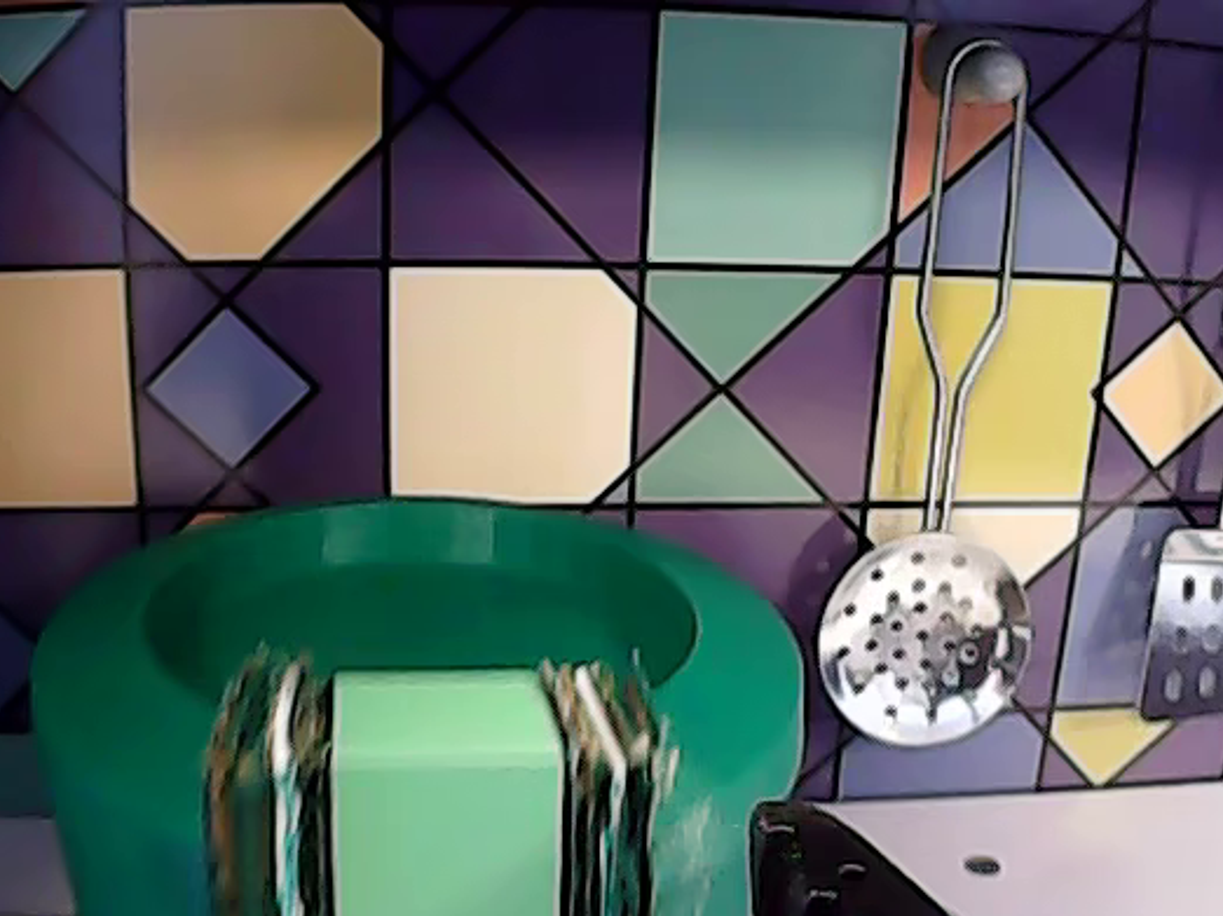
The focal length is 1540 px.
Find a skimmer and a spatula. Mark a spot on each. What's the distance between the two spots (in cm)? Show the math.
Skimmer: at (924, 636), depth ≈ 35.8 cm
Spatula: at (1212, 619), depth ≈ 37.3 cm
Difference across the image ≈ 7.6 cm
Depth difference = 37.3 - 35.8 = 1.5 cm
Distance = √(difference across the image² + depth difference²) = √(7.6² + 1.5²) = 7.7 cm
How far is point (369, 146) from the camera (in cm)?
30.9
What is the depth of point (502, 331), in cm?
32.9
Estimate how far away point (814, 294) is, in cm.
33.6
